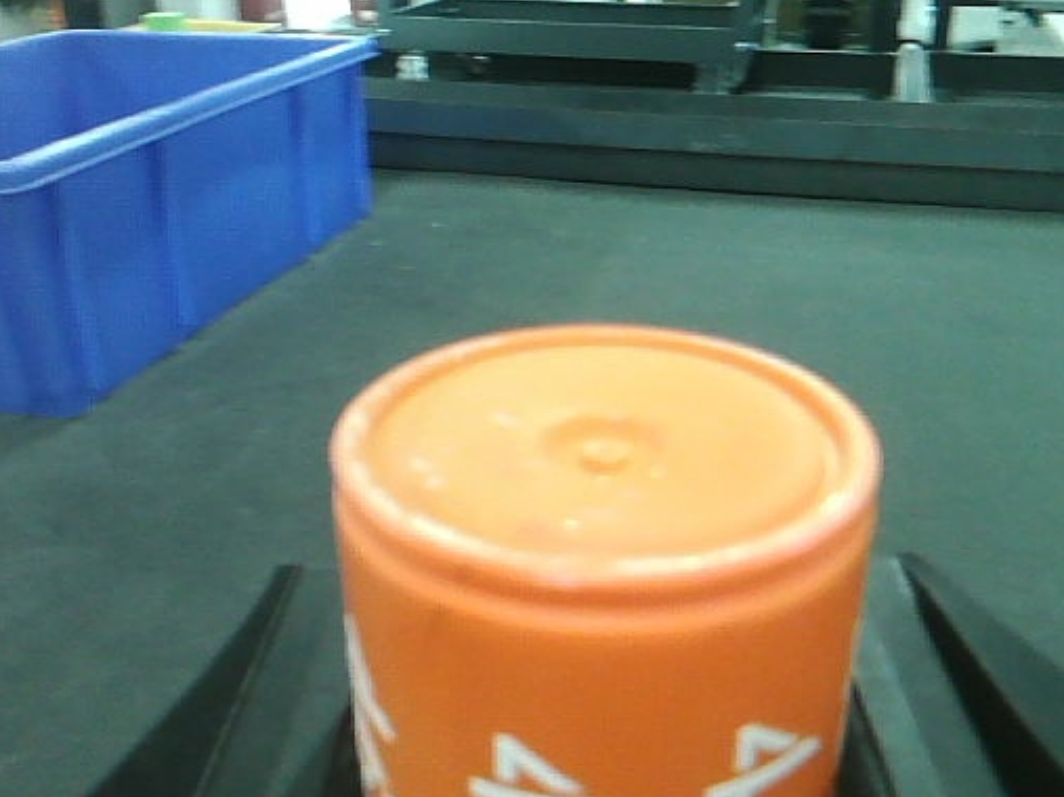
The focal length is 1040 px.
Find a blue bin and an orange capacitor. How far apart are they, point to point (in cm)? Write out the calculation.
Blue bin: at (114, 181), depth ≈ 66.4 cm
Orange capacitor: at (605, 525), depth ≈ 7.5 cm
Offset in the image plane ≈ 32.2 cm
Depth offset = 66.4 - 7.5 = 58.9 cm
Distance = √(offset in the image plane² + depth offset²) = √(32.2² + 58.9²) = 67.1 cm
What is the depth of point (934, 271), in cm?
86.8
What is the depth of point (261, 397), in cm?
68.8
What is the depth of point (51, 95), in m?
1.014
